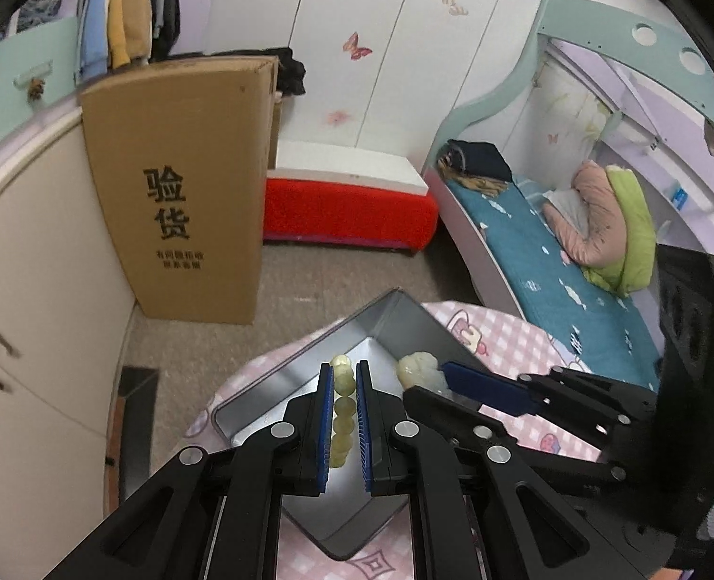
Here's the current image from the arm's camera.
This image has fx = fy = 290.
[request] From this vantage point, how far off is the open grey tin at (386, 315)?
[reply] 0.213m
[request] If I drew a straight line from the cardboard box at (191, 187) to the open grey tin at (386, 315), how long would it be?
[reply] 0.603m
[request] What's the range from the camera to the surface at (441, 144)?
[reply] 1.296m
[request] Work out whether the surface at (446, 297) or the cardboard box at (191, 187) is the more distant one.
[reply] The surface at (446, 297)
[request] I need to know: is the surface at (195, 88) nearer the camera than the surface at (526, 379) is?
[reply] Nope
